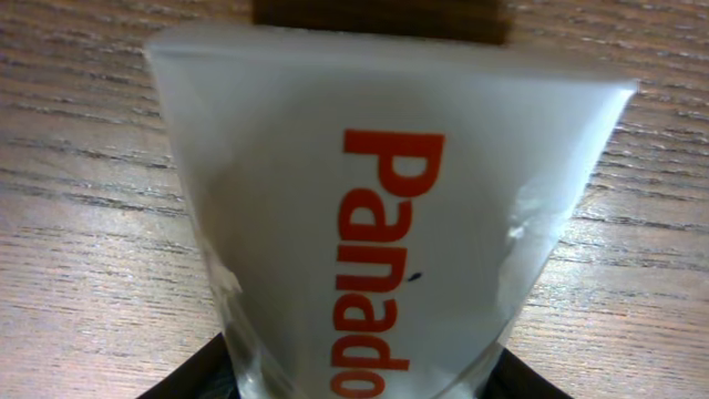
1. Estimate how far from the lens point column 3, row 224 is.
0.081 meters.
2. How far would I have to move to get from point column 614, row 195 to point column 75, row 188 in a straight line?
0.115 meters.
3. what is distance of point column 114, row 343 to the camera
0.102 meters.
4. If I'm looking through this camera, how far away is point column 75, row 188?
0.076 meters.
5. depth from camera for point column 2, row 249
0.085 meters.
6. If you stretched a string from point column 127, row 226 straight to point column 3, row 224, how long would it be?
0.028 meters.
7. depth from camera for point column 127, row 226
0.081 meters.
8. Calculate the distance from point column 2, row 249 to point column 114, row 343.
0.037 meters.
